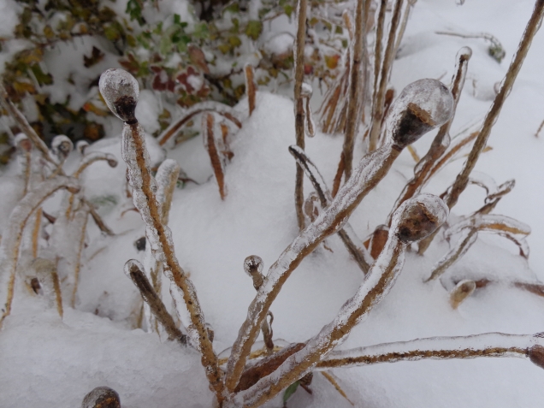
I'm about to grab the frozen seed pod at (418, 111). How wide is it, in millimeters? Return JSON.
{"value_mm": 18}

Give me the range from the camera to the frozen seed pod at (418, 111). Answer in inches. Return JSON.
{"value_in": 6.3}

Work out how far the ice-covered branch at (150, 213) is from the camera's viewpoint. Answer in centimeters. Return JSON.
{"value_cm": 20.0}

